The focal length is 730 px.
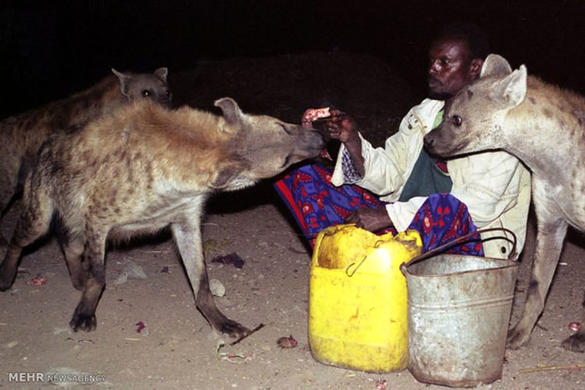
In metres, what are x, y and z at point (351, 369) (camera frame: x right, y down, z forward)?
(0.22, 0.64, 2.69)

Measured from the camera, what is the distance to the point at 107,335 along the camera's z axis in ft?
10.1

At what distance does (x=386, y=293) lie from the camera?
8.30ft

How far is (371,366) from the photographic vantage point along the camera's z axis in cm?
262

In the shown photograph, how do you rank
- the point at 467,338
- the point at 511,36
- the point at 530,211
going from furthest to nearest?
the point at 511,36 → the point at 530,211 → the point at 467,338

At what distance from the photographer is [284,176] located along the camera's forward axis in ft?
10.4

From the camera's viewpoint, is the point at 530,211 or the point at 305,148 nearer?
the point at 305,148

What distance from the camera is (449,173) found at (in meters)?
3.15

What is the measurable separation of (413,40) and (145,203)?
9.54 m

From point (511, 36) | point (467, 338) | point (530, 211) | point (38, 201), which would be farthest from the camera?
point (511, 36)

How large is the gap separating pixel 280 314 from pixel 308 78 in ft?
19.7

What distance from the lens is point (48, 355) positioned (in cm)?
288

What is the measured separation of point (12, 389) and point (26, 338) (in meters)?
0.46

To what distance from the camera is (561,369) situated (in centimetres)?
279

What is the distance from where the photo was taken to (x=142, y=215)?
3.09 m

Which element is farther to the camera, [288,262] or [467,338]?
[288,262]

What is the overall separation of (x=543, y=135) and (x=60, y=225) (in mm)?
2218

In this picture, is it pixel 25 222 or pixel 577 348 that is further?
pixel 25 222

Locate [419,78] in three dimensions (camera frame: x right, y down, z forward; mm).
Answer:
(1848, -1682, 10578)

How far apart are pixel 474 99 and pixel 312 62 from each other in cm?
673

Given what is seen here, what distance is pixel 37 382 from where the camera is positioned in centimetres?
265

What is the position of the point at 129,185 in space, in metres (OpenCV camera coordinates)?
(-0.68, -0.04, 3.04)

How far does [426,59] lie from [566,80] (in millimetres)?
2773
